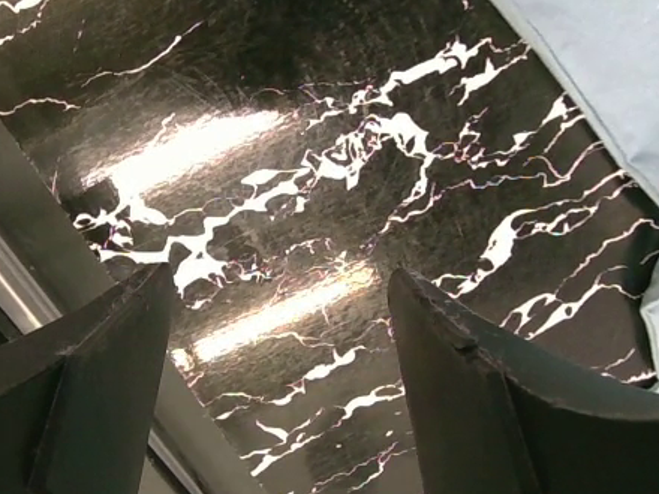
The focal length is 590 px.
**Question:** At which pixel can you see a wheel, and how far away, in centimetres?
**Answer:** not in the image

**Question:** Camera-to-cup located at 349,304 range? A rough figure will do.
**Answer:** can't see any cup

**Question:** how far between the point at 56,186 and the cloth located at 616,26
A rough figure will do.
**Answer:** about 25 cm

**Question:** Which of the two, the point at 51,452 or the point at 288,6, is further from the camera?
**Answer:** the point at 288,6

